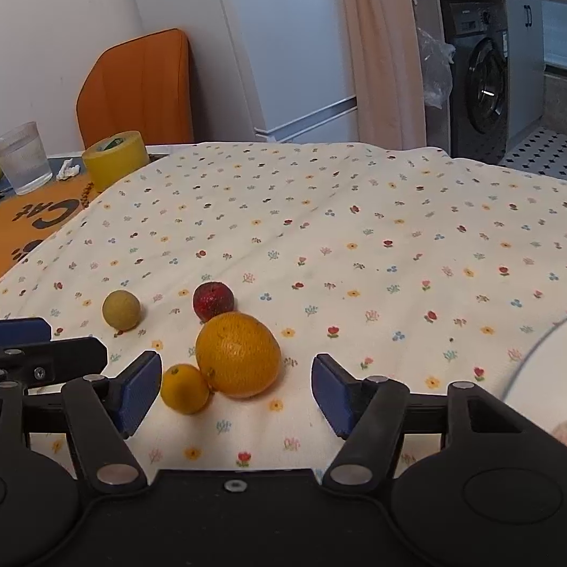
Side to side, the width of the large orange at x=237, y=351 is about 3.9 centimeters.
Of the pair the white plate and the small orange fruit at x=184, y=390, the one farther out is the small orange fruit.
